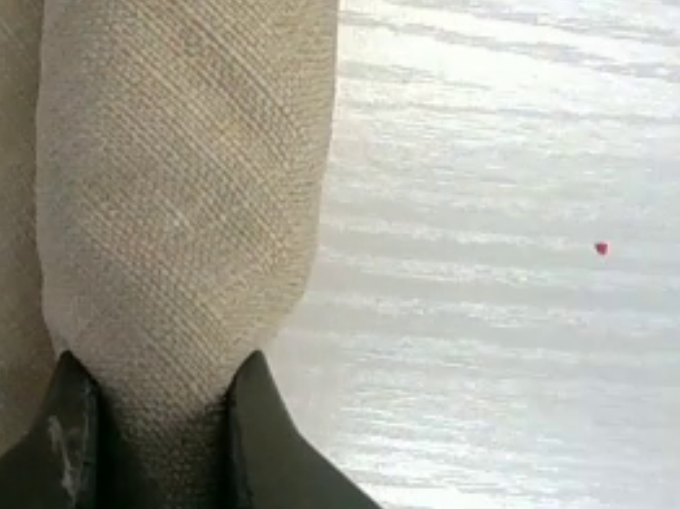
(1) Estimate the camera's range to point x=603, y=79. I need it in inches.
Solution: 7 in, roughly.
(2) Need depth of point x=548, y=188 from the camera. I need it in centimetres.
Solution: Roughly 17 cm.
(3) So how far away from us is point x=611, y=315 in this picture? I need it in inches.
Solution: About 7 in.
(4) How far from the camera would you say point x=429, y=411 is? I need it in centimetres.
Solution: It's roughly 17 cm from the lens.
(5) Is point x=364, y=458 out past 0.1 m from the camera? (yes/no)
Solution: Yes
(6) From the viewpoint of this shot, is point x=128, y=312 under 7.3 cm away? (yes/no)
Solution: No
